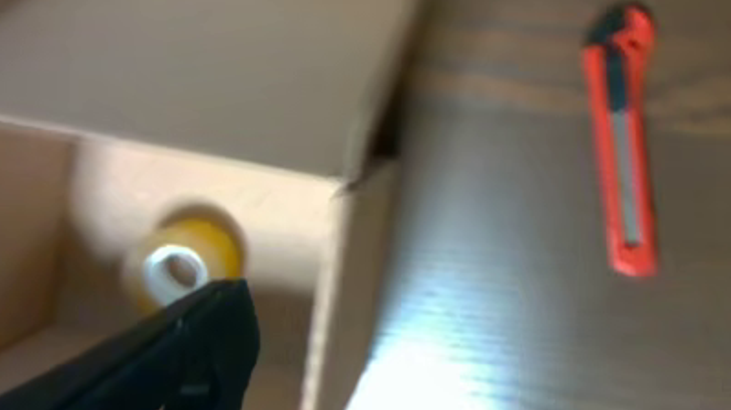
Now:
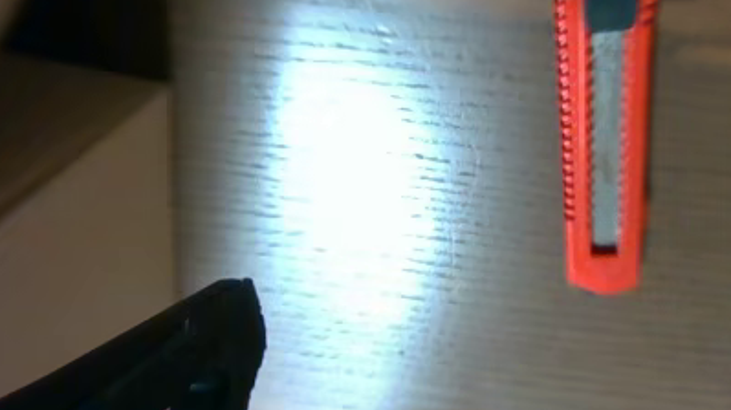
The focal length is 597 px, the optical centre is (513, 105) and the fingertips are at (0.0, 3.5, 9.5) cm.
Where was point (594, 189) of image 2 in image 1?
[622, 205]
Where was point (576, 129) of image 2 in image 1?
[608, 170]
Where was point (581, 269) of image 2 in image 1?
[620, 258]
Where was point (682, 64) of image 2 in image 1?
[658, 133]
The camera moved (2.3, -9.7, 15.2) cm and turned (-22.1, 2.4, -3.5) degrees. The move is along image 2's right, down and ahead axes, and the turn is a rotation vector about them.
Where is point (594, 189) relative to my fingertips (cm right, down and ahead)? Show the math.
Match in image 1: (622, 205)
Lens distortion: small
Without the rotation = (622, 205) rotated by (22.1, -2.4, 3.5) degrees = (598, -22)
Parallax in y = -22 - 189 = -211 px
Pixels from centre = -22 - 105 = -127 px
Depth = (focal length × move down - pixels from centre × move ahead) / parallax = (597 × (-9.7) - (-127) × 15.2) / (-211) = (-5790.9 - (-1930.4)) / (-211) = -3860.5 / (-211) = 18.3 cm
Right of the camera = (x - centre x) × depth / focal length = (594 - 513) × 18.3 / 597 = 2.5 cm
Down from the camera = (y - centre y) × depth / focal length = (189 - 105) × 18.3 / 597 = 2.6 cm
From the fingertips = (right, down, depth) - fingertips = (2.5, 2.6, 18.3) - (0.0, 3.5, 9.5) = (2.5, -0.9, 8.8) cm
Between the fingers? no
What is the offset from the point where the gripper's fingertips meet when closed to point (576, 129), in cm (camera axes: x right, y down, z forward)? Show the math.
Match in image 1: (608, 170)
Lens distortion: small
Without the rotation = (608, 170) rotated by (22.1, -2.4, 3.5) degrees = (588, -59)
Parallax in y = -59 - 129 = -188 px
Pixels from centre = -59 - 105 = -164 px
Depth = (focal length × move down - pixels from centre × move ahead) / parallax = (597 × (-9.7) - (-164) × 15.2) / (-188) = (-5790.9 - (-2492.8)) / (-188) = -3298.1 / (-188) = 17.5 cm
Right of the camera = (x - centre x) × depth / focal length = (576 - 513) × 17.5 / 597 = 1.8 cm
Down from the camera = (y - centre y) × depth / focal length = (129 - 105) × 17.5 / 597 = 0.7 cm
From the fingertips = (right, down, depth) - fingertips = (1.8, 0.7, 17.5) - (0.0, 3.5, 9.5) = (1.8, -2.8, 8.0) cm
Between the fingers? no
